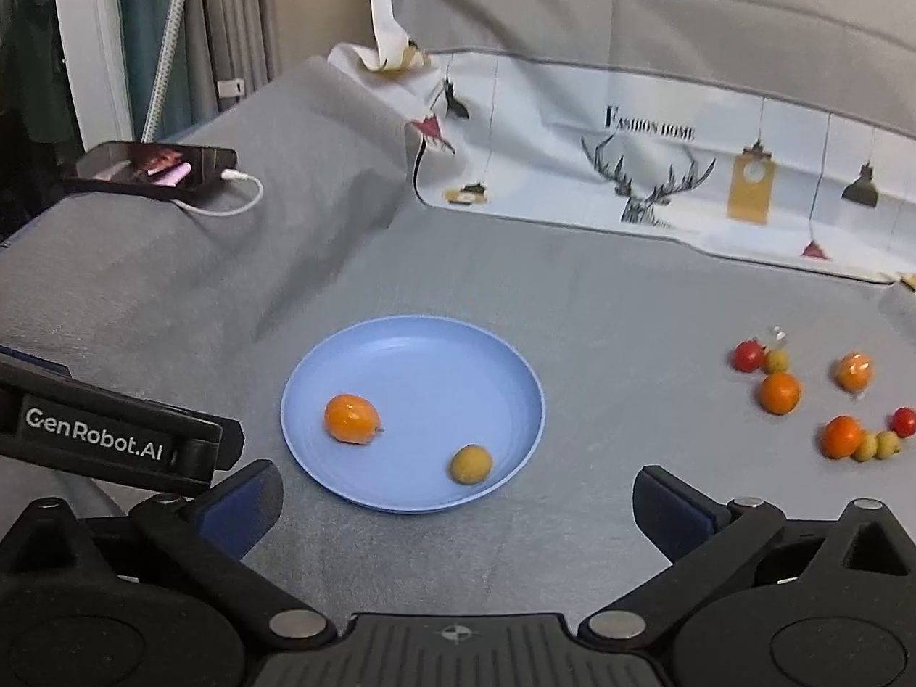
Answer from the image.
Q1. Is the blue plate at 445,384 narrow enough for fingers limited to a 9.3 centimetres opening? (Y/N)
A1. N

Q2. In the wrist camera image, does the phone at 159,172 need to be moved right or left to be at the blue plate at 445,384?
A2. right

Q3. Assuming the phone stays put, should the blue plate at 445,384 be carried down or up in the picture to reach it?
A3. up

